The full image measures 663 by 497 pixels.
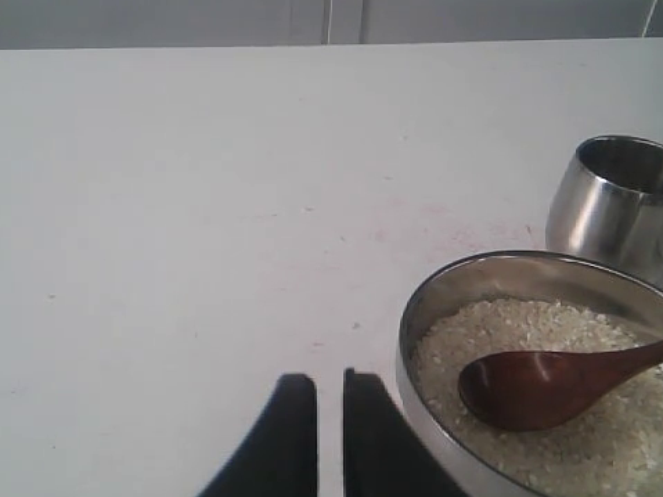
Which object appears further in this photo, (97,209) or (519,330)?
(97,209)

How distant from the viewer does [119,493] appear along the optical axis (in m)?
0.349

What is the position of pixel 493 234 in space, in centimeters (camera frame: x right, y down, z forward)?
(12.1, -1.0, 51.4)

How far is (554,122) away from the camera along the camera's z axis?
65.9 cm

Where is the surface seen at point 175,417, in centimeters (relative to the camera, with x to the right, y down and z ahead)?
(-8.7, 9.4, 38.0)

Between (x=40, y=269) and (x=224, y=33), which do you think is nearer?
(x=40, y=269)

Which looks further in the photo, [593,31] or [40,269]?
[593,31]

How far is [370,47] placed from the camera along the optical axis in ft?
2.555

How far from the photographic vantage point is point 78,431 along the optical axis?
0.372 meters

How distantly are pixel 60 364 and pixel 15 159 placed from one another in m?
0.234

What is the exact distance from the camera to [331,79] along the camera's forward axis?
70.8 cm

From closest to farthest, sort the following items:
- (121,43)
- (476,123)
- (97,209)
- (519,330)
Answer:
1. (519,330)
2. (97,209)
3. (476,123)
4. (121,43)

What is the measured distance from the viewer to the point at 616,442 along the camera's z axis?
359 millimetres

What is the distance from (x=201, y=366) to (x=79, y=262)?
0.427 ft

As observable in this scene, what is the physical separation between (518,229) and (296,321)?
195 mm

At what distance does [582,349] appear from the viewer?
0.396 meters

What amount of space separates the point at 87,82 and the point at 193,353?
15.02 inches

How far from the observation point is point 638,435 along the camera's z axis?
1.188 ft

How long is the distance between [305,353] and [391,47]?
0.478 meters

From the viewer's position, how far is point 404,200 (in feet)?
1.783

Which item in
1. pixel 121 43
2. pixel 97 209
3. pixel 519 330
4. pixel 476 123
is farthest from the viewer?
pixel 121 43

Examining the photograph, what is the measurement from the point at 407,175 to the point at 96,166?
25.8 centimetres

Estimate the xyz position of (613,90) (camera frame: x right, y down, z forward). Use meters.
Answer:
(0.295, -0.165, 0.723)
